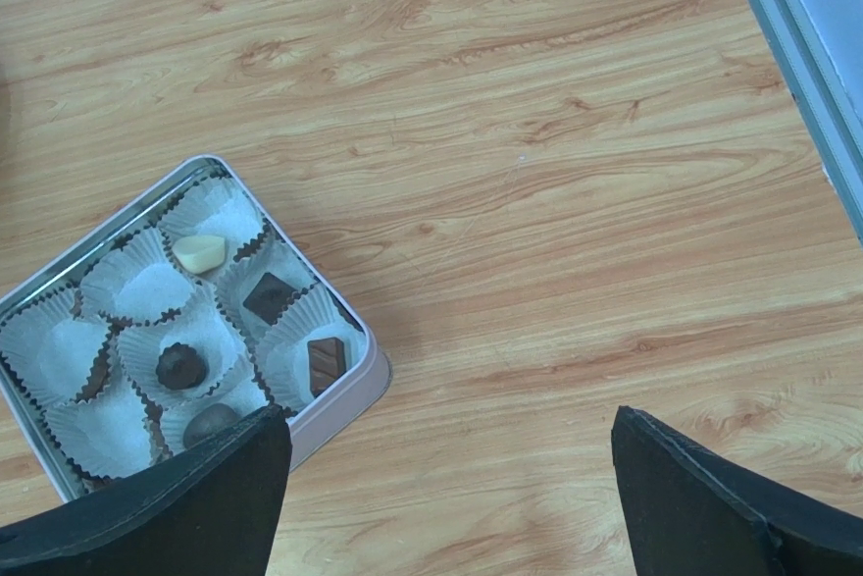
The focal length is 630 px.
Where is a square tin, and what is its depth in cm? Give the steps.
Location: (369, 387)
Edge pixels: (41, 463), (310, 262)
Span in pixels = √((310 - 41)² + (463 - 262)²) = 336 px
True span ≈ 18.6 cm
Depth = focal length × true span / span in pixels = 630 × 18.6 / 336 = 34.9 cm
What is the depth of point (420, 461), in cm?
37.5
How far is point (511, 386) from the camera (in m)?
0.38
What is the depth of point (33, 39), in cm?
52.2
